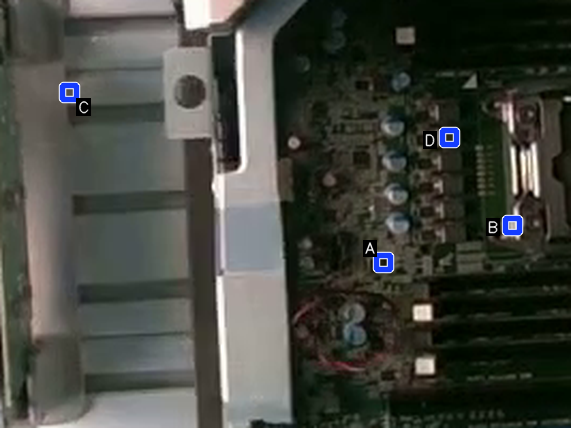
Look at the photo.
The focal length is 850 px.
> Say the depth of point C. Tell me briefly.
From the lens, point C is about 37 cm away.
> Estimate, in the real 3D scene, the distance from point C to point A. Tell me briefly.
Straight-line distance, point C to point A: 16 cm.
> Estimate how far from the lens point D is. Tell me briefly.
Point D has a depth from the camera of 36 cm.
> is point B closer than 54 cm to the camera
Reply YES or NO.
YES
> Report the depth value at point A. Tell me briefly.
The camera sees point A at a depth of 37 cm.
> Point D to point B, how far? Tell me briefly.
A straight line from point D to point B would be 5 cm long.
